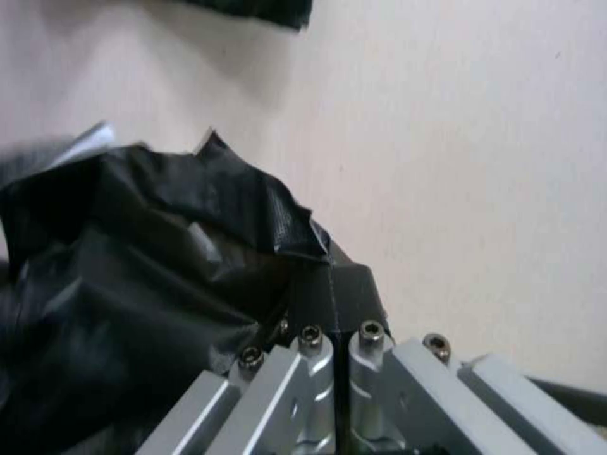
- Please tell me the depth of the point at <447, 328> as seen from the camera. Roughly is fine. Tell me briefly.
- The point at <447, 328> sits 0.53 m from the camera.
- If you stretched a string from the point at <581, 289> straight to the point at <548, 312>, how long would it be? Roughly is fine. Answer in a sentence.
- Between the point at <581, 289> and the point at <548, 312>, the distance is 0.05 m.
- What's the length of the vector from the point at <191, 40> to the point at <414, 58>? Roughly is fine. Answer in a sentence.
- The straight-line distance between the point at <191, 40> and the point at <414, 58> is 0.26 m.
- Is the camera more than 0.7 m away from the point at <581, 289>? (yes/no)
- no
- Does the point at <548, 312> or the point at <191, 40> sit farther from the camera? Answer in a sentence.
- Of the point at <548, 312> and the point at <191, 40>, the more distant from the viewpoint is the point at <548, 312>.
- The point at <542, 218> to the point at <131, 119>, how far? Roughly is fine. Answer in a sentence.
- The vector from the point at <542, 218> to the point at <131, 119> has a length of 0.58 m.
